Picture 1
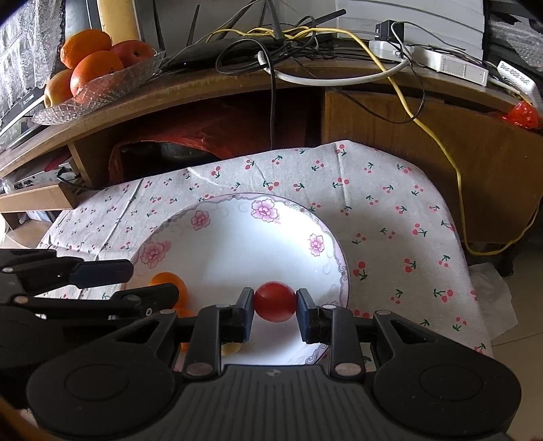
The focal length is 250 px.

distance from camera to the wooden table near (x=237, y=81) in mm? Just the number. 241
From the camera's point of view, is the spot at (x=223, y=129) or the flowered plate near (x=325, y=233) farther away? spot at (x=223, y=129)
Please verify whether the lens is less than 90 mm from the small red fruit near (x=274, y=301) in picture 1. No
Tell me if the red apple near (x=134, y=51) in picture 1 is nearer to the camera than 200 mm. No
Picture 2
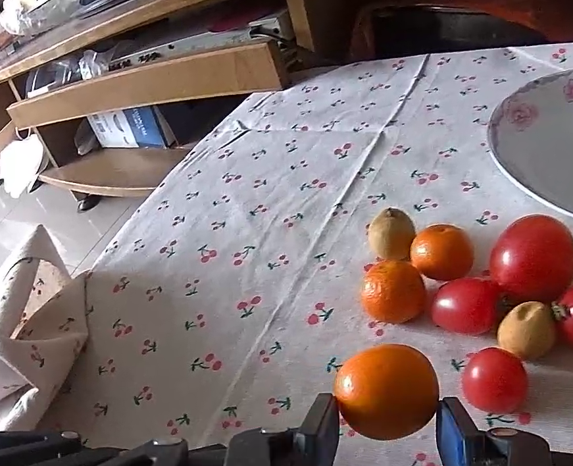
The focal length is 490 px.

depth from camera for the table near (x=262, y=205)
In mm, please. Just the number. 352
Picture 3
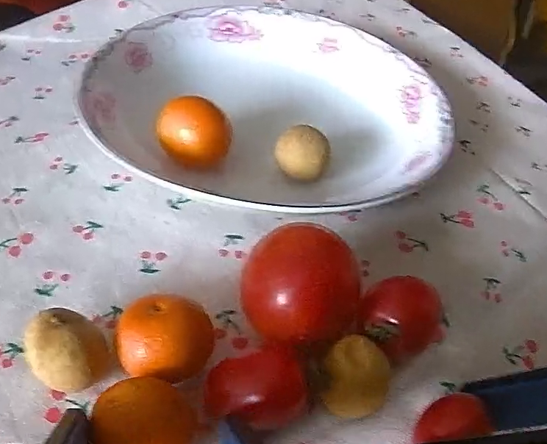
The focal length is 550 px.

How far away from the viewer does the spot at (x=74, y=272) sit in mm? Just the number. 207
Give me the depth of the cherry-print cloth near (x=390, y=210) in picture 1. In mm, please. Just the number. 238
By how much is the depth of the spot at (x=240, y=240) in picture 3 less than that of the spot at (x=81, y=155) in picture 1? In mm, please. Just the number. 94
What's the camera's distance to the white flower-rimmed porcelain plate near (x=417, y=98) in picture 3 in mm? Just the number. 284
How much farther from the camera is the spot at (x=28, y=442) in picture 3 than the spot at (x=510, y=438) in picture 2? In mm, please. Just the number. 69
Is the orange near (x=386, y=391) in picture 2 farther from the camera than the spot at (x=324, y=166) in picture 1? No
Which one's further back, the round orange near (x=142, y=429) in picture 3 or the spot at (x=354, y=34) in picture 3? spot at (x=354, y=34) in picture 3
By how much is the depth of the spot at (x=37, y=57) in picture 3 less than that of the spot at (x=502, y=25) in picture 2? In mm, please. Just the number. 125
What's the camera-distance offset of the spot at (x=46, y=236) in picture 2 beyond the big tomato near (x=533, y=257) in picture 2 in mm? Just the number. 162
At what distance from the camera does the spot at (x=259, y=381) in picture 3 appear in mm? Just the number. 160
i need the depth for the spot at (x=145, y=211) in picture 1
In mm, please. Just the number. 297
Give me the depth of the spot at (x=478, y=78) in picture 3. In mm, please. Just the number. 366
